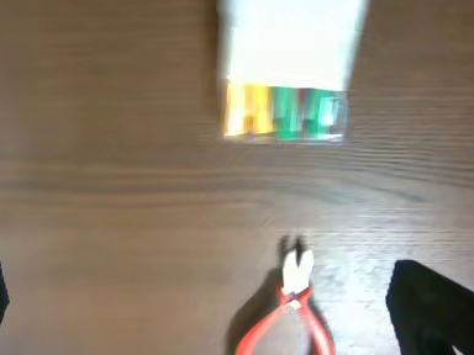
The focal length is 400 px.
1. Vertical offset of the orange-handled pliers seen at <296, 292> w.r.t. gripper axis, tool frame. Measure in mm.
Just 135 mm down.
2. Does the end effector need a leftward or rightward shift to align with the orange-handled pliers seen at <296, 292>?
The answer is right.
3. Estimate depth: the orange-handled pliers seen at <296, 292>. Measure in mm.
Looks like 263 mm.
